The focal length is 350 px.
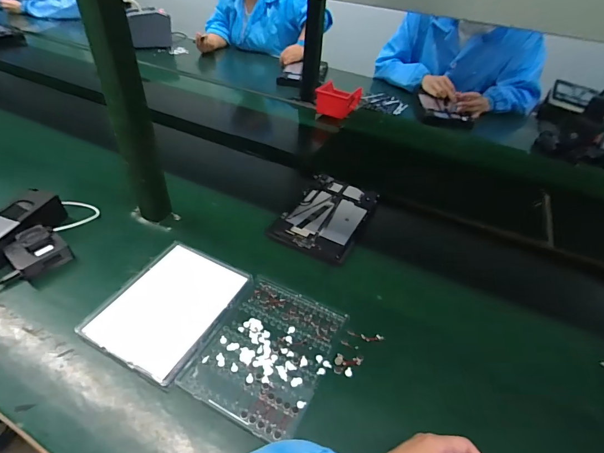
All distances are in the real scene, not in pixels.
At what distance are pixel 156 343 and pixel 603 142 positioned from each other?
132.6 cm

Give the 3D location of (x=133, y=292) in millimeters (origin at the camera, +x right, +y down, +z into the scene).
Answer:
(-351, 138, 722)

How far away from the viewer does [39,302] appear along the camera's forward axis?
55.9 centimetres

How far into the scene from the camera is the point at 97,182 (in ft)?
2.720

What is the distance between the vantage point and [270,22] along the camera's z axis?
1.484 metres

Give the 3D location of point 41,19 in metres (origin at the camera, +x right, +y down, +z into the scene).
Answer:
(-1.378, -1.092, 1.837)

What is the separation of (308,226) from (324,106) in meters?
0.551

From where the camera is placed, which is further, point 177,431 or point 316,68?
point 316,68

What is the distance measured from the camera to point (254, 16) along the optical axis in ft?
4.907

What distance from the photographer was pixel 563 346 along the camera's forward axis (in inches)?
23.38

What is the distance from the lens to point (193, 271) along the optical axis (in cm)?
78.0

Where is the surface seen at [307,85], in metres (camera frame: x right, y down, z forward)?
(0.017, -0.448, 1.121)

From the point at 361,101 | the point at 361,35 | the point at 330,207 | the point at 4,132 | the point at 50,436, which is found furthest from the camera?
the point at 361,35

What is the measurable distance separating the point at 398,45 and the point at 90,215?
4.062 ft

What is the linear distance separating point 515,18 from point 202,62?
1.489 m

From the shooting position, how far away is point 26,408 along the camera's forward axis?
424mm

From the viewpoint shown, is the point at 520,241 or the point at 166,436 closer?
the point at 166,436

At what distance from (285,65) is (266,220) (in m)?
0.924

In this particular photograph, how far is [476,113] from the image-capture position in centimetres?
113.7

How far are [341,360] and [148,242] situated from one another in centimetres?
40.3

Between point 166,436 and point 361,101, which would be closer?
point 166,436

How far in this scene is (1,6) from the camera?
186.7 centimetres

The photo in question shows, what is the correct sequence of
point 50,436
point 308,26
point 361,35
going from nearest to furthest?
point 50,436
point 308,26
point 361,35
